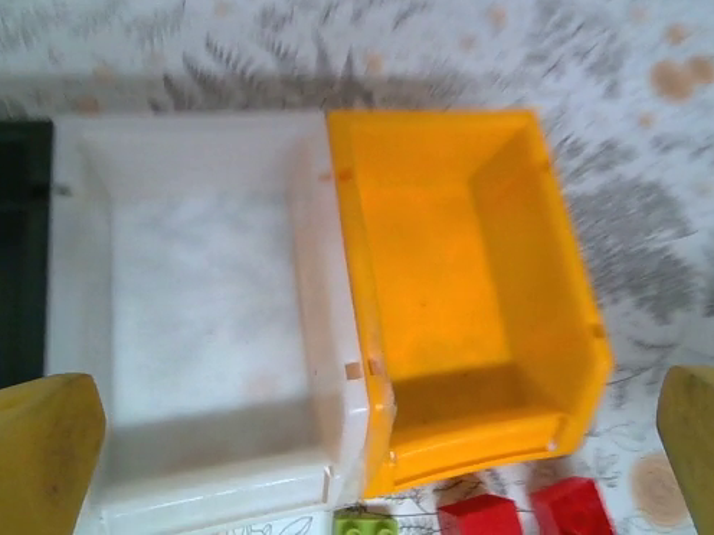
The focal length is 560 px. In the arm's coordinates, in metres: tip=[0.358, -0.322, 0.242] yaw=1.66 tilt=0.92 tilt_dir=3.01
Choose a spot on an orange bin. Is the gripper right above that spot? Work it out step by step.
Orange bin: pixel (566, 262)
Spot straight below the gripper: (260, 435)
Error right in the picture: about 0.139 m
Error up in the picture: about 0.078 m
Picture right, in the arm's axes = (cos(yaw), sin(yaw)) = (cos(1.66), sin(1.66)) = (-0.089, 0.996)
Picture up, in the arm's axes = (-sin(yaw), cos(yaw)) = (-0.996, -0.089)
Move = error right * picture right + error up * picture up = 0.139 * (-0.089, 0.996) + 0.078 * (-0.996, -0.089) = (-0.090, 0.132) m
New position = tip + move = (0.358, -0.322) + (-0.090, 0.132) = (0.268, -0.190) m
Distance to move = sqrt((-0.090)^2 + 0.132^2) = 0.160 m
Lined up (within 0.02 m)? 0.160 >= 0.02, so no
